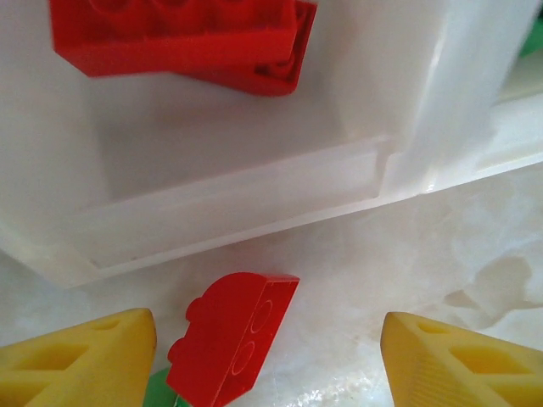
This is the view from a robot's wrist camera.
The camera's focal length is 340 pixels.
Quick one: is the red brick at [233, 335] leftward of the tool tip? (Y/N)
Y

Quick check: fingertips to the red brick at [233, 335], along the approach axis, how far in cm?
About 0.7 cm

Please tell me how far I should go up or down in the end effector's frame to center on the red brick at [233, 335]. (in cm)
1.0 cm down

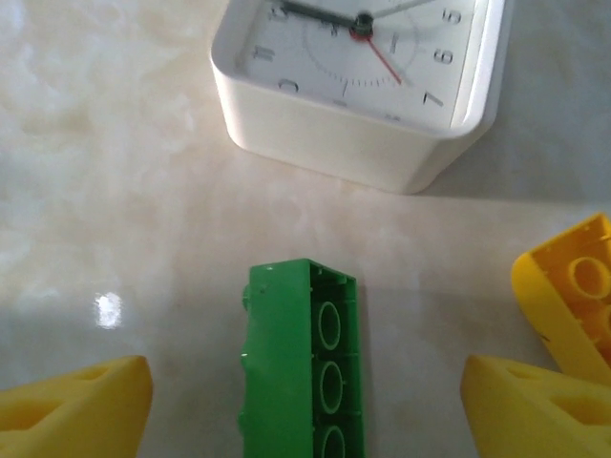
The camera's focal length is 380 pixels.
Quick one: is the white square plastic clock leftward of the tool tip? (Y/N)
N

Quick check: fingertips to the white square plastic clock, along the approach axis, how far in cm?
About 6.3 cm

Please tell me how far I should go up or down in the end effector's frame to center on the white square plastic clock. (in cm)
6.2 cm up

